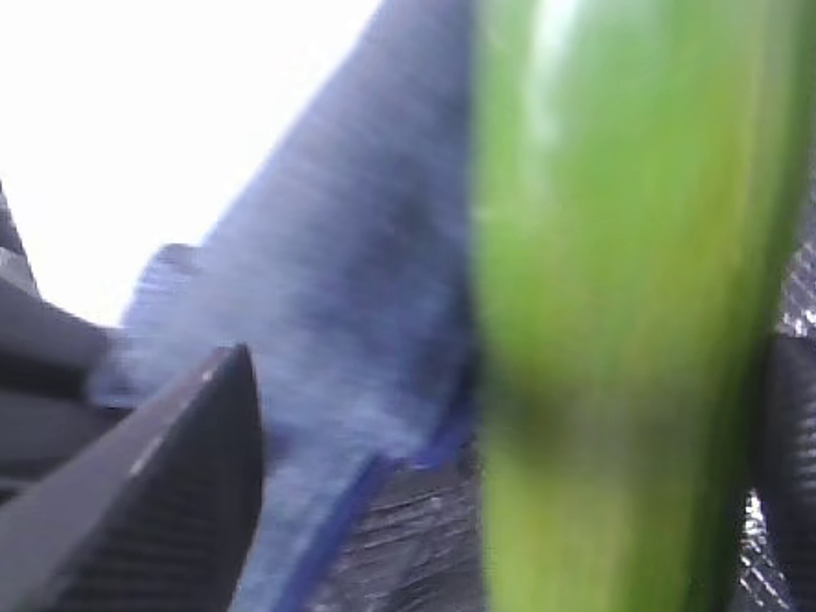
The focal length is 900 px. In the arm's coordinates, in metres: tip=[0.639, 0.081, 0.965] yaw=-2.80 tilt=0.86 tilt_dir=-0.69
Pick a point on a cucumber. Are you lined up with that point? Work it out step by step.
Cucumber: pixel (643, 233)
Where the gripper would land if lowered straight down: (814, 448)
Gap right in the image ~ 0.025 m (measured in the arm's xy plane; from this camera angle, the point appears left of the landing spot)
Gap up in the image ~ 0.018 m
Image right, in the arm's axes = (cos(yaw), sin(yaw)) = (cos(-2.80), sin(-2.80)) = (-0.942, -0.335)
Image up, in the arm's axes = (-sin(yaw), cos(yaw)) = (0.335, -0.942)
Move = gap right * image right + gap up * image up = 0.025 * (-0.942, -0.335) + 0.018 * (0.335, -0.942) = (-0.018, -0.025) m
Target = tip + move = (0.639, 0.081) + (-0.018, -0.025) = (0.621, 0.056) m
Distance to move = sqrt((-0.018)**2 + (-0.025)**2) = 0.031 m
Lined up (within 0.02 m)? 0.031 >= 0.02, so no
